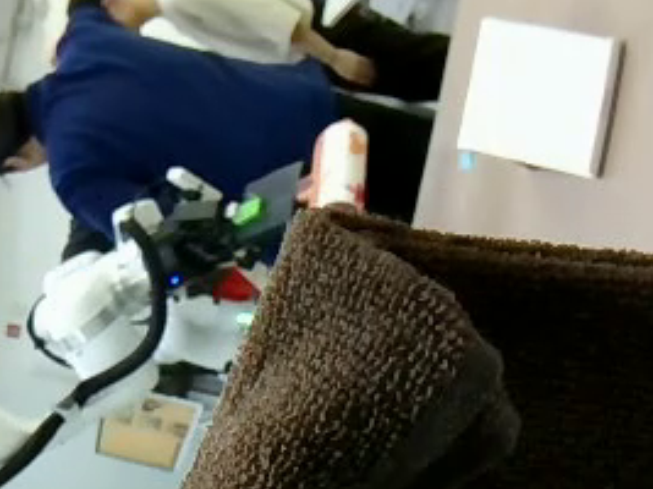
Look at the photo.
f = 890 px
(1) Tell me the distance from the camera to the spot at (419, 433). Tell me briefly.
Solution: About 4.4 inches from the camera.
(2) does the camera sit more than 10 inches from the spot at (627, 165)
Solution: Yes
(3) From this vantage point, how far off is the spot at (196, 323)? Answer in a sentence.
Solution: The spot at (196, 323) sits about 93.1 inches away.
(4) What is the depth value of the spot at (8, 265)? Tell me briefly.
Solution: 216.4 inches, roughly.
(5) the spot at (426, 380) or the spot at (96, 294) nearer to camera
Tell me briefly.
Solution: the spot at (426, 380)
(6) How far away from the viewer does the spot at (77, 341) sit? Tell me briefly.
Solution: Approximately 42.5 inches.
